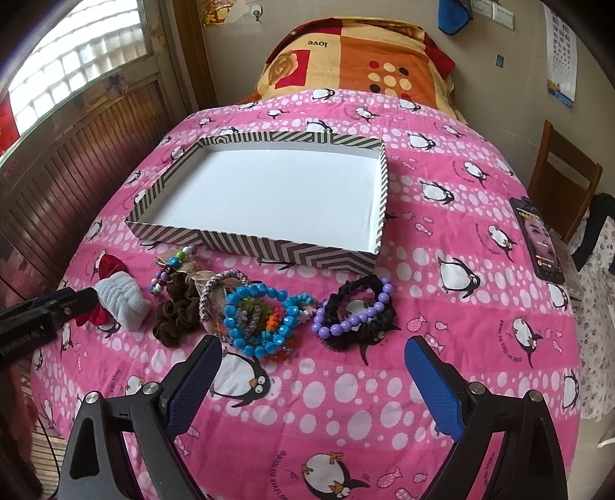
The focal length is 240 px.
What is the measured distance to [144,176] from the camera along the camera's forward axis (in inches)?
14.52

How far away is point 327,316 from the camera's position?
195mm

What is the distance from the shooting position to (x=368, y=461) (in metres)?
0.137

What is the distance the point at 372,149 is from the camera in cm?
32.4

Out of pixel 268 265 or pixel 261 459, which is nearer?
pixel 261 459

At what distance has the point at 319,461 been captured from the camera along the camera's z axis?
0.458 feet

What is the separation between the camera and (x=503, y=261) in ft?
0.747

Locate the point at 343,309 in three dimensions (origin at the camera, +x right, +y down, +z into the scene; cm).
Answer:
(3.1, 3.3, 21.1)

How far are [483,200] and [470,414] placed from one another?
35.5 centimetres

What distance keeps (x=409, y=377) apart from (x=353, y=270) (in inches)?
4.33

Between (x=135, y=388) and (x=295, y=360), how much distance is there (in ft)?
0.561

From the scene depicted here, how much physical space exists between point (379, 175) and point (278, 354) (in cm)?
25.6

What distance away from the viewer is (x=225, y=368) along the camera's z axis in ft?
0.609

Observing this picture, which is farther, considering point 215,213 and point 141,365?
point 215,213

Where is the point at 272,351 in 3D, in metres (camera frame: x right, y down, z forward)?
(-0.030, 0.062, 0.181)

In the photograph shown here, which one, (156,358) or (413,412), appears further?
(156,358)

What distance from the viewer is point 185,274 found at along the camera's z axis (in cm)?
20.7
